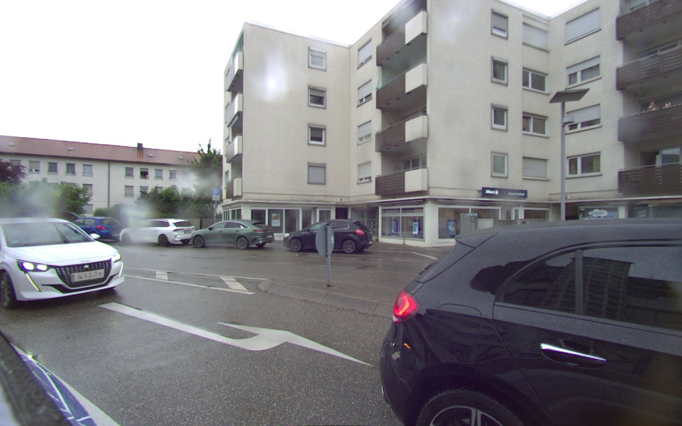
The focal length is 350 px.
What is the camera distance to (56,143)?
165ft

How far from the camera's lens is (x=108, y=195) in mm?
49632

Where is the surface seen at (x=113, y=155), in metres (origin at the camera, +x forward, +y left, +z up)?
(51.36, 32.18, 7.89)

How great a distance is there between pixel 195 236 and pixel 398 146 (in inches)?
495

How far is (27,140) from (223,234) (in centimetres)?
4961

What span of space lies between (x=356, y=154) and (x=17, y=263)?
71.9ft

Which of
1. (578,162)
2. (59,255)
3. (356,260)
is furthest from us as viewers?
(578,162)

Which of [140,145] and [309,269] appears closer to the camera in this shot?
[309,269]

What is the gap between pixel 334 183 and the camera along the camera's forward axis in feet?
86.8

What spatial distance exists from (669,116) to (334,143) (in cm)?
1894

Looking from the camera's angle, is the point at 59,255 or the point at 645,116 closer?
the point at 59,255

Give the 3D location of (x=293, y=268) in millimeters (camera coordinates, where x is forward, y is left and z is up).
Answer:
(10331, 1229, -1603)

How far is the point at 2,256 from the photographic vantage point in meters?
5.88

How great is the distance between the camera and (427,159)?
21752 mm

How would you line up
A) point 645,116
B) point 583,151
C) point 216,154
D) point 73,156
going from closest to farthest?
point 645,116, point 583,151, point 216,154, point 73,156

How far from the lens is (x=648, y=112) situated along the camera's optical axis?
18102mm

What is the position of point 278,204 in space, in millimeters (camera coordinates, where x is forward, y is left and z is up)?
(24470, 3967, 480)

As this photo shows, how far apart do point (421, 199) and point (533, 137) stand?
9.52 meters

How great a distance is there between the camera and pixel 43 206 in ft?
102

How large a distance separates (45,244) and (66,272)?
966 mm

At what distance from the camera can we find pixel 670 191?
17659mm

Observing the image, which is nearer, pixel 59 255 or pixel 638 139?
pixel 59 255

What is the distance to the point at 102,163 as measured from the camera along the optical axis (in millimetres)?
49384
